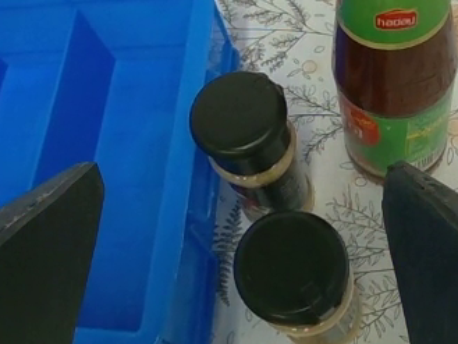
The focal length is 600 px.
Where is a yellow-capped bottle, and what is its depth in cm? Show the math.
Position in the image: (394, 56)
Edges: (337, 6), (450, 6)
Apparent size = 450 - 337 = 113 px
Physical size ≈ 4.0 cm
Depth = focal length × physical size / apparent size = 600 × 4.0 / 113 = 21.2 cm
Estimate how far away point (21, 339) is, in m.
0.098
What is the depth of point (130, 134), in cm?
37.3
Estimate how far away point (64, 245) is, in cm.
12.1
